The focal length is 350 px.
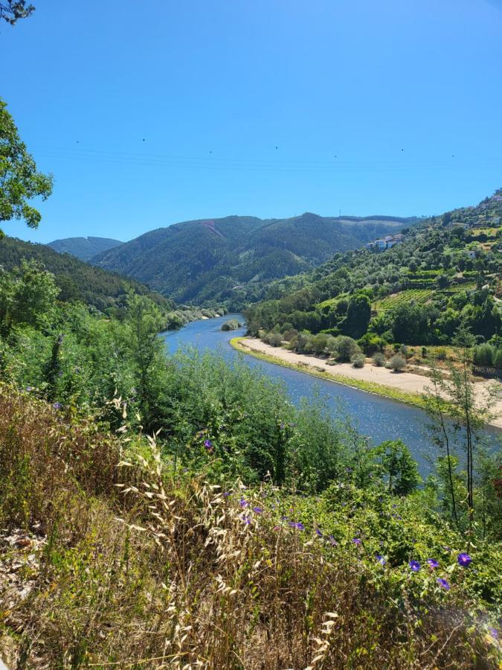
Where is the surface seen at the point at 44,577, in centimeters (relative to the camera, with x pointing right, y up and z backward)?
(-94, -111, -158)

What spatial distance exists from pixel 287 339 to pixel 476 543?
64.0 metres

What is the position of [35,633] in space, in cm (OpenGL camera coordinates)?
(-86, -118, -138)

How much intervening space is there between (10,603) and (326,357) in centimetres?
5647

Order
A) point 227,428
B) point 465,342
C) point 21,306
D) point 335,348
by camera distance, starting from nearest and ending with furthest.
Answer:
point 227,428, point 465,342, point 21,306, point 335,348

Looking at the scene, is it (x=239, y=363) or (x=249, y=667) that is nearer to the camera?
(x=249, y=667)

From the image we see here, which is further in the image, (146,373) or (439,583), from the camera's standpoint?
(146,373)

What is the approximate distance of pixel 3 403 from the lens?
3219mm

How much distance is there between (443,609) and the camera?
6.03ft

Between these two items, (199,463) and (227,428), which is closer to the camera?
(199,463)

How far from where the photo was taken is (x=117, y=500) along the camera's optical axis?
2.49m

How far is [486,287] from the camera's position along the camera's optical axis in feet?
194

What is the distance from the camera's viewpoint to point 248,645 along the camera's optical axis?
1392 mm

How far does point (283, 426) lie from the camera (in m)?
6.35

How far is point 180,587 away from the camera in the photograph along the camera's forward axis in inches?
58.5

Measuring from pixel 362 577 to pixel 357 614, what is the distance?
258mm

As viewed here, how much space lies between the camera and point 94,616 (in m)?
1.34

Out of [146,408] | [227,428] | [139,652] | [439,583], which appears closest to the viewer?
[139,652]

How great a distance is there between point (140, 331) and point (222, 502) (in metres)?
6.51

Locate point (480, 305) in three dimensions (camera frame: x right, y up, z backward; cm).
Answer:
(3608, 461, -5431)

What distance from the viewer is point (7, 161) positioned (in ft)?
31.5

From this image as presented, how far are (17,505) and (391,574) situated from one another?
231 cm

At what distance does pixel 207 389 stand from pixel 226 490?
15.2 feet
